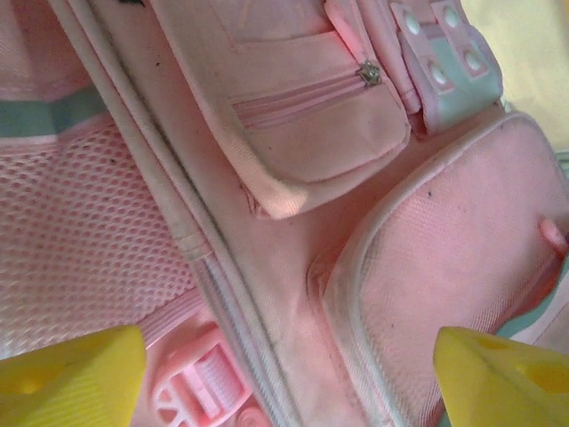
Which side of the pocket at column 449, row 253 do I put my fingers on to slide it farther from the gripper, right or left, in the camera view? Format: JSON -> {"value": "left"}
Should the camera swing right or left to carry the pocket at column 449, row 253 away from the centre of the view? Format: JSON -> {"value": "left"}
